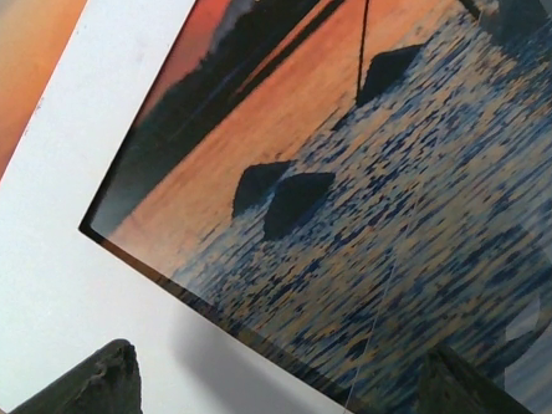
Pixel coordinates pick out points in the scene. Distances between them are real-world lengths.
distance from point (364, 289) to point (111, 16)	8.7 centimetres.
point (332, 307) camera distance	10.6 centimetres.
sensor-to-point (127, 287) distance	11.5 centimetres.
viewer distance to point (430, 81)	10.1 centimetres.
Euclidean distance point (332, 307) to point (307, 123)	4.0 centimetres.
